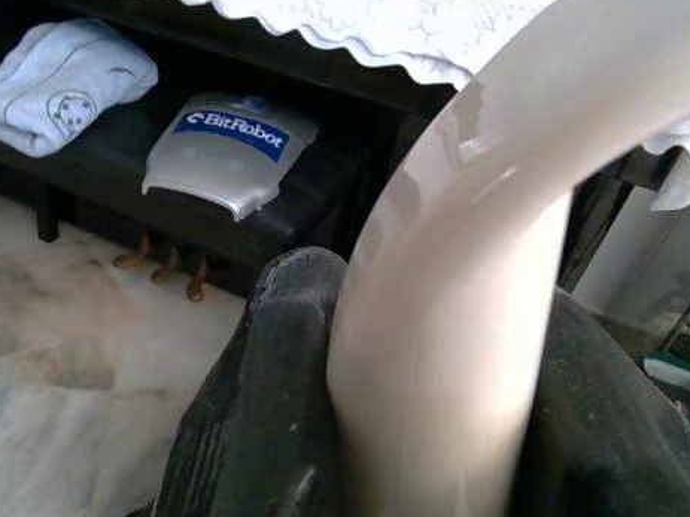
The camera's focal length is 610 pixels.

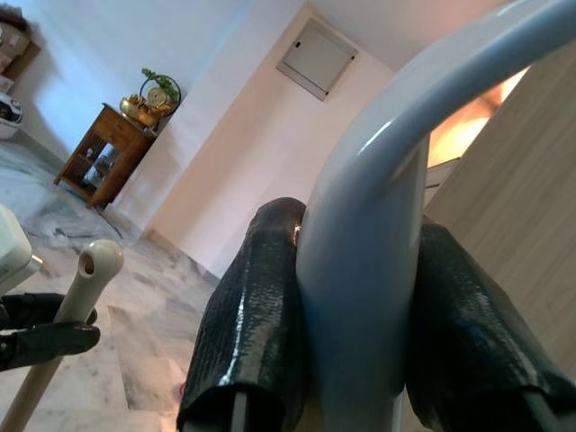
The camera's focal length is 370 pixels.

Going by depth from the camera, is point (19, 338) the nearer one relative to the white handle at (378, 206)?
no

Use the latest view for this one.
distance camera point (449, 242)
roughly 0.071 m

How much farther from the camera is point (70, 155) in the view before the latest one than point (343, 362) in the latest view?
0.689 m

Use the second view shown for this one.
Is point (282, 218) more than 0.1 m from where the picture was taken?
no

